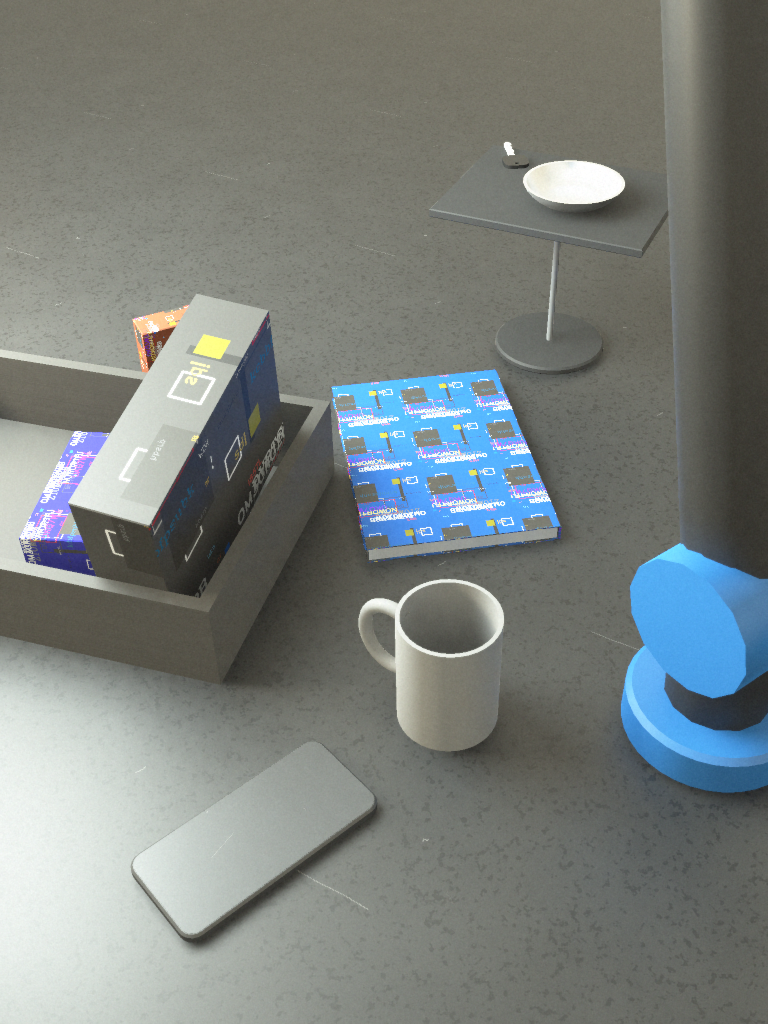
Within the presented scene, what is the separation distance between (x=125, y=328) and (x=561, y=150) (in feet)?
2.19

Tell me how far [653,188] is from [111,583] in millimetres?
622

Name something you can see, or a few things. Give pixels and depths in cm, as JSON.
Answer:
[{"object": "key", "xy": [514, 159], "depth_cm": 112.7}, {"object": "box", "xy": [186, 453], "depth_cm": 78.5}]

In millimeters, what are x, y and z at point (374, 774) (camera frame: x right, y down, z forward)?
(-6, 177, 783)

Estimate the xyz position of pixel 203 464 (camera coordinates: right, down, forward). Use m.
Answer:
(-0.127, -0.033, 0.816)

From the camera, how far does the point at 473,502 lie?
97.5cm

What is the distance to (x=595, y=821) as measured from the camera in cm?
75.1

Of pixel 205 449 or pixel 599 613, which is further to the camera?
pixel 599 613

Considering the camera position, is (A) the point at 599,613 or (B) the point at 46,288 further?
(B) the point at 46,288

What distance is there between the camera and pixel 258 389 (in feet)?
2.91

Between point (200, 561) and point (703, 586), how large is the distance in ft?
1.22

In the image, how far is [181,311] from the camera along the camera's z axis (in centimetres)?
106.5

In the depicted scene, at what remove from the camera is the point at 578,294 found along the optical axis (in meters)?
1.26

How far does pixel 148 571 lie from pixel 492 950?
334mm

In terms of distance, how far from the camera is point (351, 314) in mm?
1239

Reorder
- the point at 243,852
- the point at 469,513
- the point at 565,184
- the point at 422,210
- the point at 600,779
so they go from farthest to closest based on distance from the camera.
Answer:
the point at 422,210, the point at 565,184, the point at 469,513, the point at 600,779, the point at 243,852

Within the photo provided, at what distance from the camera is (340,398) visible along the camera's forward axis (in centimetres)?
109.5

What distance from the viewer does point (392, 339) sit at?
47.23 inches
